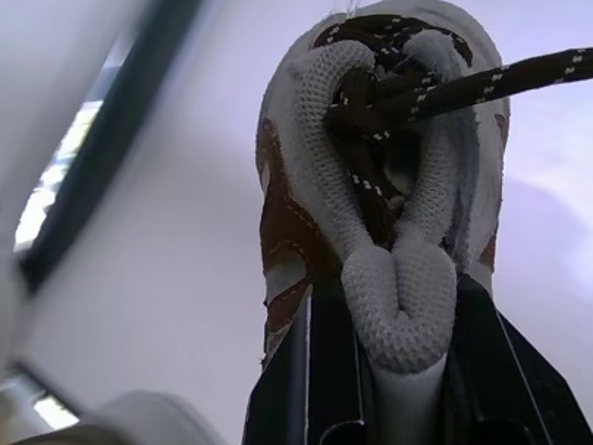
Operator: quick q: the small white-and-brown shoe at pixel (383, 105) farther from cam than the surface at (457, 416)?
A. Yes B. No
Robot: A.
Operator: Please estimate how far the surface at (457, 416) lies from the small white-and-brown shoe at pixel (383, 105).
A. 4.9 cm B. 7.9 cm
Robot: A.
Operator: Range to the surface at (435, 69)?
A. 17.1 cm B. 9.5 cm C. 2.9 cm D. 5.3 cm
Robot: B.
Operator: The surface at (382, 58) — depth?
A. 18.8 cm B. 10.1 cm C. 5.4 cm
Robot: B.
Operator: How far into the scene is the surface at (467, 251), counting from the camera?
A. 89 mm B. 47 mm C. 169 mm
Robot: A.
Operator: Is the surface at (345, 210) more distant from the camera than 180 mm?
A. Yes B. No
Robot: B.
